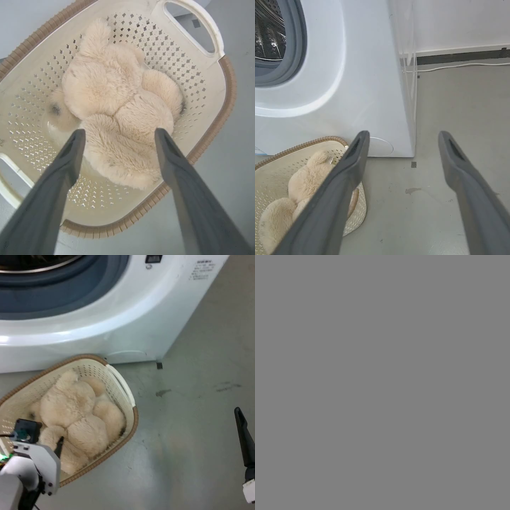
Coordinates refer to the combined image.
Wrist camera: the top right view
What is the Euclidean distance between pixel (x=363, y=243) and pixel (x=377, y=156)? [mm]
The distance is about 233 millimeters.
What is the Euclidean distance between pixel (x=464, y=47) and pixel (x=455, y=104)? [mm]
The distance is about 309 millimeters.
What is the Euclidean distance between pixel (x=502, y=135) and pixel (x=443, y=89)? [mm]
The distance is about 306 millimeters.
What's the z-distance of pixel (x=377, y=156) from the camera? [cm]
54.5 centimeters.
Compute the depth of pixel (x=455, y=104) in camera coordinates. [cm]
About 65.8 centimeters.
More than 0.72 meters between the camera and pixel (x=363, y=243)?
no
